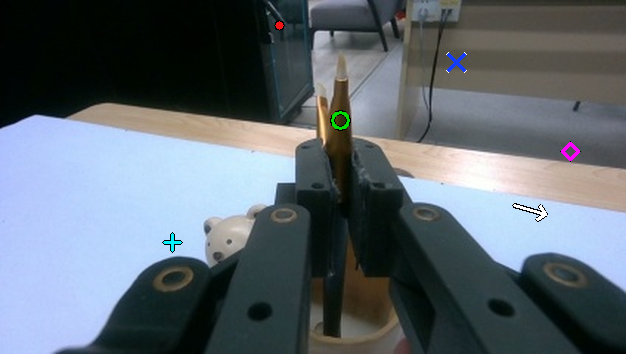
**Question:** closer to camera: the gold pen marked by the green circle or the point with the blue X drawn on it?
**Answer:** gold pen marked by the green circle

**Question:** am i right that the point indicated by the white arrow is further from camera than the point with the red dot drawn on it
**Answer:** No.

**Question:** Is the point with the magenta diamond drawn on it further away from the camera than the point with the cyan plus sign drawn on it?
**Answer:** Yes.

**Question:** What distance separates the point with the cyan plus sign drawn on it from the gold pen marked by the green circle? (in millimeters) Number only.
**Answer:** 211

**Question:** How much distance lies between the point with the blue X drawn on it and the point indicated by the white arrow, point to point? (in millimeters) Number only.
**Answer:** 1221

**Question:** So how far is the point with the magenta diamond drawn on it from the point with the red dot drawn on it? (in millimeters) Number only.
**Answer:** 1500

